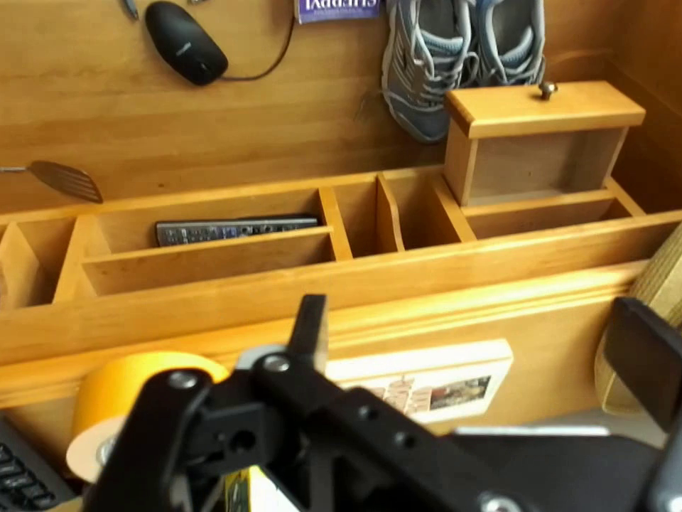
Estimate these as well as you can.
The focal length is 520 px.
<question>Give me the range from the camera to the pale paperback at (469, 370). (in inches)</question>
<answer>18.1</answer>
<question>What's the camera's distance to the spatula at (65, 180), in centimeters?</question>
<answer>72.6</answer>
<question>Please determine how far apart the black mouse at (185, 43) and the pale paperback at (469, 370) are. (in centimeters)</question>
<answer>47.9</answer>
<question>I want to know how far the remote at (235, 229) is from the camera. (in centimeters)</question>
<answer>61.9</answer>
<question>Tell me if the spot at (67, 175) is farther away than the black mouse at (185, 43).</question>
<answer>yes</answer>
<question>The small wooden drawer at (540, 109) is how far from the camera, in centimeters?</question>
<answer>55.9</answer>
